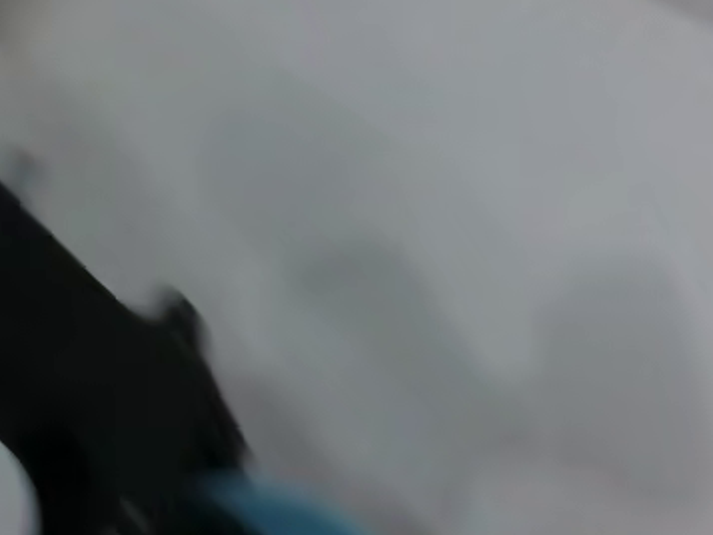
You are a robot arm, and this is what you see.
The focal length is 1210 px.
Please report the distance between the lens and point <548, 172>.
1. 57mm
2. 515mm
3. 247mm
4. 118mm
2. 515mm
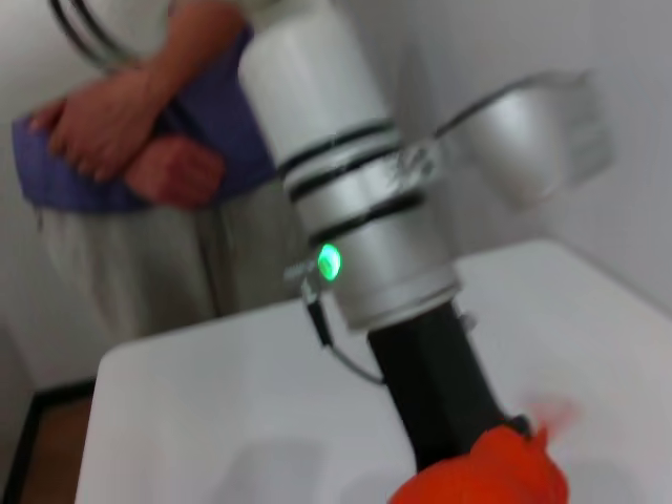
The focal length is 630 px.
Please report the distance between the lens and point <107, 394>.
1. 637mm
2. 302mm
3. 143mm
1. 637mm
